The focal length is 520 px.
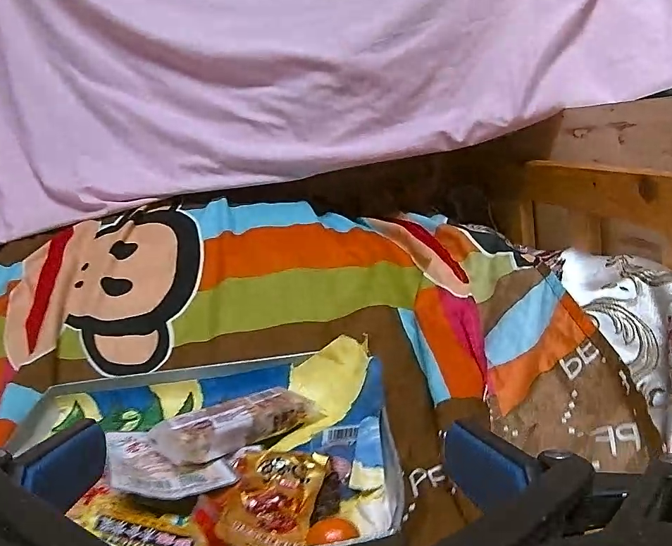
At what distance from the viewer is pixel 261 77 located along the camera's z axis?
2.359 ft

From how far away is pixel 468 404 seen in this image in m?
0.406

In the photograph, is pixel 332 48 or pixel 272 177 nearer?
pixel 332 48

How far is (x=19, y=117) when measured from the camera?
2.743ft

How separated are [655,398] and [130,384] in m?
0.477

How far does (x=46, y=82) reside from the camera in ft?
2.736

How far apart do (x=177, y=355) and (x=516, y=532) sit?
1.768 feet

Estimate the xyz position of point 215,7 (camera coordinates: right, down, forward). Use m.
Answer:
(-0.177, -0.419, 0.736)

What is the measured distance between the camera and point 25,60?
0.838 metres

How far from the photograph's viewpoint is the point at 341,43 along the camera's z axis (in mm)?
672

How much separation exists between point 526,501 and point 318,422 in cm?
39.0

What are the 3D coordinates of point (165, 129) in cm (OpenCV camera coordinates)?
(-26.1, -22.5, 76.8)

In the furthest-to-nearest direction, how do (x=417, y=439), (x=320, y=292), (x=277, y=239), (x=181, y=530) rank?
1. (x=277, y=239)
2. (x=320, y=292)
3. (x=417, y=439)
4. (x=181, y=530)

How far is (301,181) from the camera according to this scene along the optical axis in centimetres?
80.0

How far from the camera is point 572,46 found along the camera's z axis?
61.0cm

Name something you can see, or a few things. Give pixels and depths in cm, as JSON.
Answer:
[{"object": "tan-faced cartoon monkey", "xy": [114, 275], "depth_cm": 64.8}, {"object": "creased pink sheet", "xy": [269, 44], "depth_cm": 70.1}, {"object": "shallow rectangular metal tray", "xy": [44, 410], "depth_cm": 47.9}, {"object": "quilt", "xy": [289, 261], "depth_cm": 63.9}]

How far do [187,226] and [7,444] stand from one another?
389 mm

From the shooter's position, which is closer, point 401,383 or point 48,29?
point 401,383
